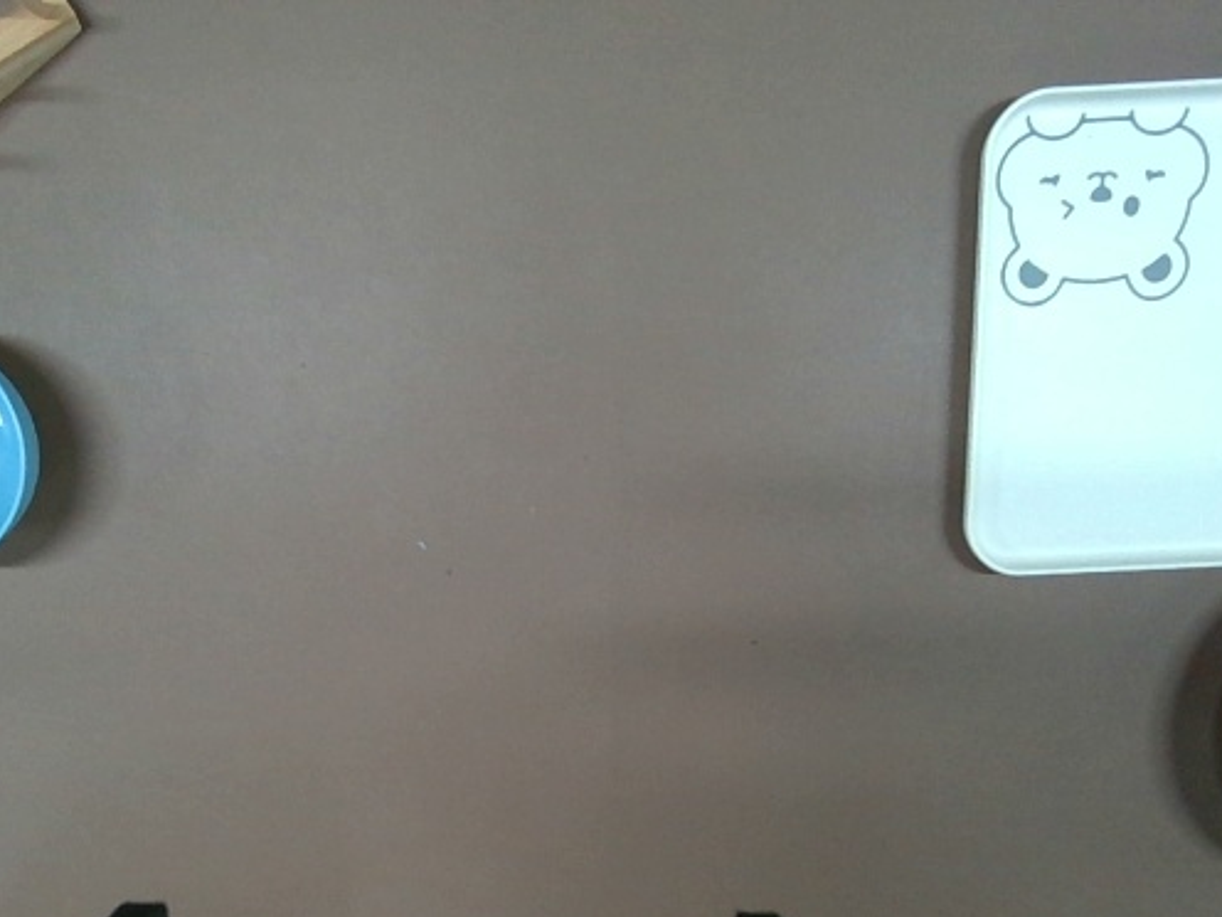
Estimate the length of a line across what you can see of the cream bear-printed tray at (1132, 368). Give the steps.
True size ≈ 26.7 cm
Edges: (1129, 85), (1129, 568)
Size in the image = 568 - 85 = 483 px
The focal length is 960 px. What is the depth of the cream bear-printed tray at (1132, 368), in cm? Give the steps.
Depth = focal length * true size / size in the image = 960 * 26.7 / 483 = 53.1 cm
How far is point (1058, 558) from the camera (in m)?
0.57
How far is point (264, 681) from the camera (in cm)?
59.1
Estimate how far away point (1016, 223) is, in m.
0.53
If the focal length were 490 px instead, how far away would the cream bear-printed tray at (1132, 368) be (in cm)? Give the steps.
Depth = focal length * true size / size in the image = 490 * 26.7 / 483 = 27.1 cm
